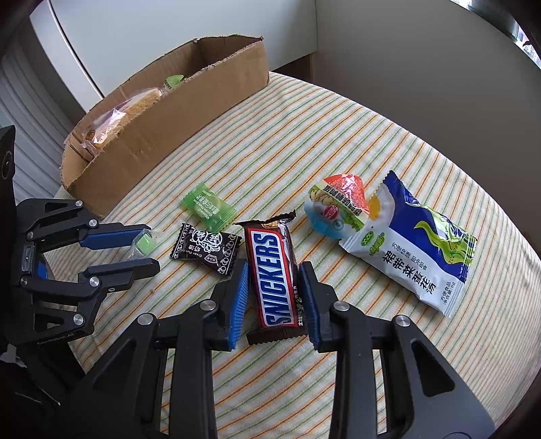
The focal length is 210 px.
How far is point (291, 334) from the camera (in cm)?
9.9
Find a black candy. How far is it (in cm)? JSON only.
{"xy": [206, 252], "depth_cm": 13.3}
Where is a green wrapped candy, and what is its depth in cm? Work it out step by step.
Pixel: (208, 206)
Endpoints: (198, 219), (219, 197)
Apparent span = √((219 − 198)² + (219 − 197)²) = 30 px
Real span ≈ 2.3 cm
Distance = focal length × real span ÷ apparent span = 210 × 2.3 ÷ 30 = 16.1 cm
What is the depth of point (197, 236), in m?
0.138
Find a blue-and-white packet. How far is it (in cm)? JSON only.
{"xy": [416, 243], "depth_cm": 10.6}
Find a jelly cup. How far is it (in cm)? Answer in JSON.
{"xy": [336, 206], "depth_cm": 12.3}
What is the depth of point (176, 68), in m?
0.245
